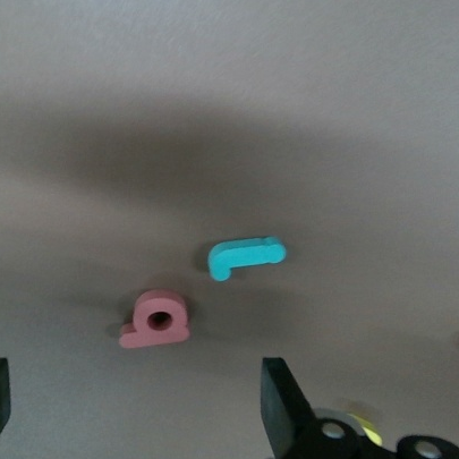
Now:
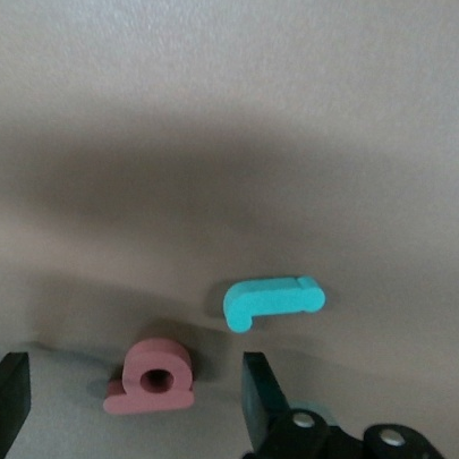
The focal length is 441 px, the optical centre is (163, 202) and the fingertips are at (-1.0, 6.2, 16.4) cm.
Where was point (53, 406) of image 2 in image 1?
[79, 344]
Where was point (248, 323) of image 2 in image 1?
[227, 273]
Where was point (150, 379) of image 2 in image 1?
[154, 319]
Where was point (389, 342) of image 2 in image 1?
[339, 285]
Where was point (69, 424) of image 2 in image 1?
[93, 358]
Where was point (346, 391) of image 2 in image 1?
[307, 324]
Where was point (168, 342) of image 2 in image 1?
[166, 291]
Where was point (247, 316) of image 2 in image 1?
[226, 268]
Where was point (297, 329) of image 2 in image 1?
[266, 277]
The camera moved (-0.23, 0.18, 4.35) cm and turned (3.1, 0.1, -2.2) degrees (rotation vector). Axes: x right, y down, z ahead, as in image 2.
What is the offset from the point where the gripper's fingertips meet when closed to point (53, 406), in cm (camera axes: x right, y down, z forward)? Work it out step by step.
Same point in image 1: (79, 344)
Lens distortion: small
With the camera's turn undone = (79, 344) rotated by (-3.1, -0.1, 2.2) degrees = (71, 367)
Disparity in y = 367 - 406 = -39 px
Pixels from centre = 367 - 202 = 165 px
Depth = (focal length × move down - pixels from centre × move ahead) / disparity = (441 × 0.18 - 165 × 4.35) / (-39) = (79.38 - 717.75) / (-39) = -638.37 / (-39) = 16.4 cm
Right of the camera = (x - centre x) × depth / focal length = (53 - 163) × 16.4 / 441 = -4.1 cm
Down from the camera = (y - centre y) × depth / focal length = (406 - 202) × 16.4 / 441 = 7.6 cm
From the fingertips = (right, down, depth) - fingertips = (-4.1, 7.6, 16.4) - (-1.0, 6.2, 16.4) = (-3.1, 1.4, 0.0) cm
Between the fingers? maybe
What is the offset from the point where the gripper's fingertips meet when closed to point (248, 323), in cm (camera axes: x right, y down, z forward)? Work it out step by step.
Same point in image 1: (227, 273)
Lens distortion: small
With the camera's turn undone = (227, 273) rotated by (-3.1, -0.1, 2.2) degrees = (224, 300)
Disparity in x = 224 - 248 = -24 px
Pixels from centre = 224 - 163 = 61 px
Depth = (focal length × move right - pixels from centre × move ahead) / disparity = (441 × (-0.23) - 61 × 4.35) / (-24) = (-101.43 - 265.35) / (-24) = -366.78 / (-24) = 15.3 cm
Right of the camera = (x - centre x) × depth / focal length = (248 - 163) × 15.3 / 441 = 2.9 cm
Down from the camera = (y - centre y) × depth / focal length = (323 - 202) × 15.3 / 441 = 4.2 cm
From the fingertips = (right, down, depth) - fingertips = (2.9, 4.2, 15.3) - (-1.0, 6.2, 16.4) = (3.9, -2.0, -1.1) cm
Between the fingers? no
